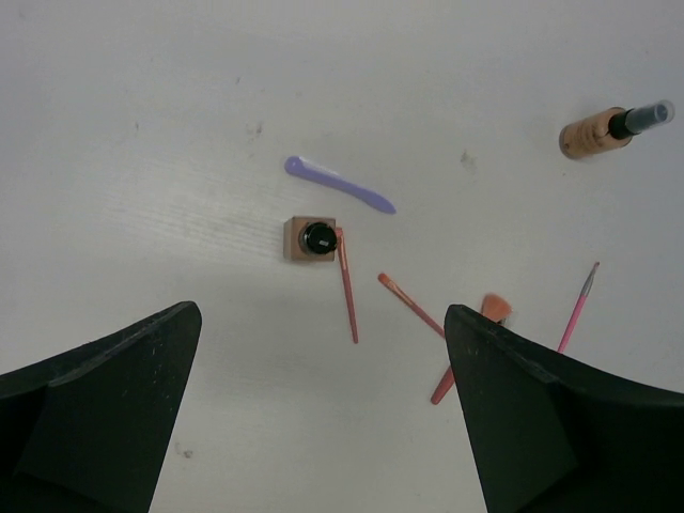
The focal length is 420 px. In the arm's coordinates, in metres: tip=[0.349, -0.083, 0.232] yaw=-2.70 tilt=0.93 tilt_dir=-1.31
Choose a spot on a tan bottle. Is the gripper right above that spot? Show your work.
Tan bottle: pixel (606, 130)
Where the gripper would land: (270, 289)
Error right in the image ≈ 0.286 m
Error up in the image ≈ 0.142 m
Image right, in the arm's axes = (cos(yaw), sin(yaw)) = (cos(-2.70), sin(-2.70)) = (-0.904, -0.427)
Image up, in the arm's axes = (-sin(yaw), cos(yaw)) = (0.427, -0.904)
Move = error right × image right + error up × image up = 0.286 × (-0.904, -0.427) + 0.142 × (0.427, -0.904) = (-0.198, -0.250) m
Goal = tip + move = (0.349, -0.083) + (-0.198, -0.250) = (0.151, -0.333) m
Length of the move = √((-0.198)² + (-0.250)²) = 0.319 m
Lined up (within 0.02 m)? 0.319 ≥ 0.02, so no
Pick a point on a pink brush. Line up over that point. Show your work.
Pink brush: pixel (590, 280)
Where the gripper would land: (270, 289)
Error right in the image ≈ 0.324 m
Error up in the image ≈ 0.009 m
Image right, in the arm's axes = (cos(yaw), sin(yaw)) = (cos(-2.70), sin(-2.70)) = (-0.904, -0.427)
Image up, in the arm's axes = (-sin(yaw), cos(yaw)) = (0.427, -0.904)
Move = error right × image right + error up × image up = 0.324 × (-0.904, -0.427) + 0.009 × (0.427, -0.904) = (-0.289, -0.146) m
Goal = tip + move = (0.349, -0.083) + (-0.289, -0.146) = (0.060, -0.229) m
Length of the move = √((-0.289)² + (-0.146)²) = 0.324 m
Lined up already (within 0.02 m)? 0.324 ≥ 0.02, so no
